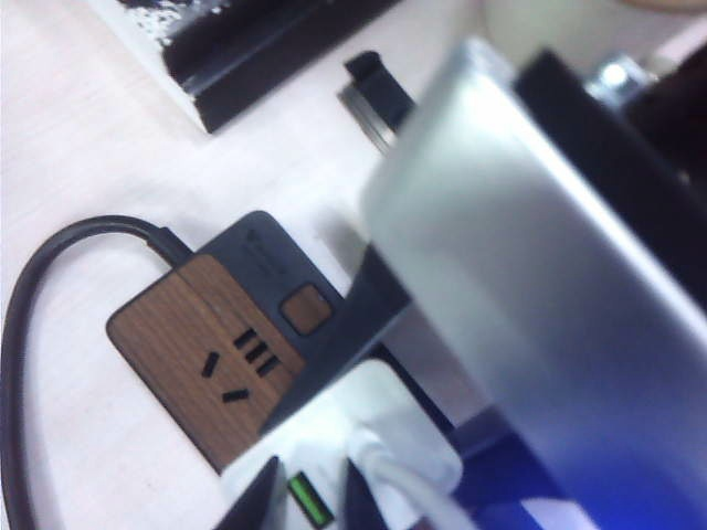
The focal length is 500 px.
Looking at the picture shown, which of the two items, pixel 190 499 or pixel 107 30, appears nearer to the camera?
pixel 190 499

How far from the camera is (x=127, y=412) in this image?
0.199 m

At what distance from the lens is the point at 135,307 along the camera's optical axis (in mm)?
176

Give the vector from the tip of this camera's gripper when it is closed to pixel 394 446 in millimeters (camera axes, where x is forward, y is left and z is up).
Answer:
(20, -17, -3)

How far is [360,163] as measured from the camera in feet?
0.756

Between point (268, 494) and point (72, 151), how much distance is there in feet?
0.626

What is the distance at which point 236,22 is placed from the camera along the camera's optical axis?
0.196 m

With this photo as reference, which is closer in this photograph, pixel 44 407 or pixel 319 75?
pixel 44 407

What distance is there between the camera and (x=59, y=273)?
20.5 centimetres

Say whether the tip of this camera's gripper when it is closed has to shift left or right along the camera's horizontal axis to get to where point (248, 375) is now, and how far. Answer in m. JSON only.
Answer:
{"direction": "left", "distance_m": 0.031}

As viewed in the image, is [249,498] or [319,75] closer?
[249,498]

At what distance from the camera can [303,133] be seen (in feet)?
0.753

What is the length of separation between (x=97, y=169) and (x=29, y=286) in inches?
2.16

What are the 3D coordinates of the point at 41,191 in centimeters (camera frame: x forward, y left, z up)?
(21.0, 13.4, 3.1)

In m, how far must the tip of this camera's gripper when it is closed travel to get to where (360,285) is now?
0.053

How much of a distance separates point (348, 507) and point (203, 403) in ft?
0.354

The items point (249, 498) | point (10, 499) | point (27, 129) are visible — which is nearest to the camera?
point (249, 498)

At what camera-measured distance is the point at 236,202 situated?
21.9cm

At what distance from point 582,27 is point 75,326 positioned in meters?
0.235

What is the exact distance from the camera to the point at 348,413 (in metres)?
0.116

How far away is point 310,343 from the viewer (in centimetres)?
18.1

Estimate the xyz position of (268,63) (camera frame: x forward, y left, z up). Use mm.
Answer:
(216, 40, 87)

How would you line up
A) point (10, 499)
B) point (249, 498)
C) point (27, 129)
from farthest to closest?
point (27, 129)
point (10, 499)
point (249, 498)

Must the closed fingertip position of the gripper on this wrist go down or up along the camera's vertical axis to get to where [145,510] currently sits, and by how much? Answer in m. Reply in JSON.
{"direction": "down", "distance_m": 0.056}

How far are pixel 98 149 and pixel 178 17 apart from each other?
7.1cm

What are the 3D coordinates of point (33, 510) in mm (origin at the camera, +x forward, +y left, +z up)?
(188, 124, -92)

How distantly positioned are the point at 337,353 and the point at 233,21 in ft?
0.452
